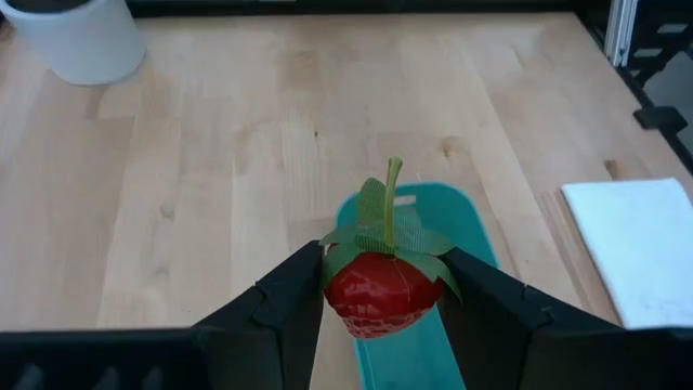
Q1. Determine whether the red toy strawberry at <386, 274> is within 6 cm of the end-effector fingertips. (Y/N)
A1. Y.

